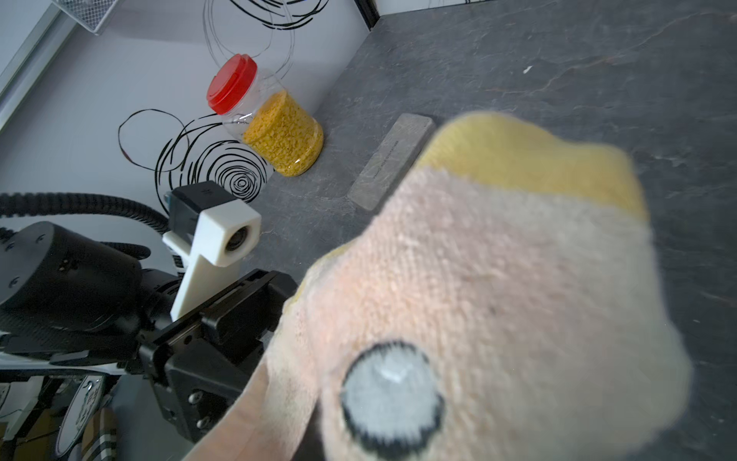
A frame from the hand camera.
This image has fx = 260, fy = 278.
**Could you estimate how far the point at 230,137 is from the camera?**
The camera is separated from the point at 230,137 by 61.9 cm.

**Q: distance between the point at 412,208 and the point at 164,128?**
The real-world distance between the point at 412,208 and the point at 164,128 is approximately 66.2 cm.

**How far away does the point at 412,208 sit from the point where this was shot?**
From where the picture was taken, the point at 412,208 is about 6.0 cm away.

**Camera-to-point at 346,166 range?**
In camera coordinates, the point at 346,166 has a depth of 49.9 cm.

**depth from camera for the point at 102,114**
From the lens, the point at 102,114 is about 47.2 cm away.

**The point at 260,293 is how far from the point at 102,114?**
The point at 102,114 and the point at 260,293 are 53.2 cm apart.

